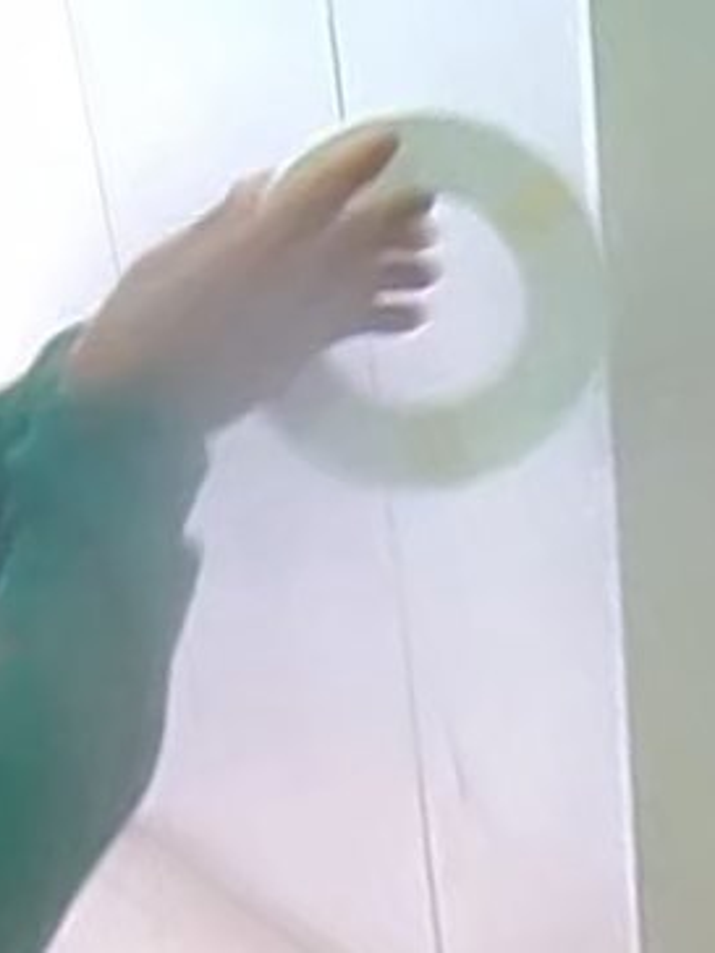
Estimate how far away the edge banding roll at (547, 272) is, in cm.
81.5
